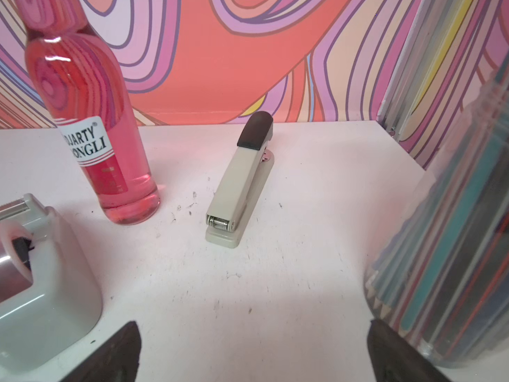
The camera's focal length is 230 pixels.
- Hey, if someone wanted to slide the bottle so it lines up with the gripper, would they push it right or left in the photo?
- Right.
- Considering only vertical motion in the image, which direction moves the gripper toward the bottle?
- Up.
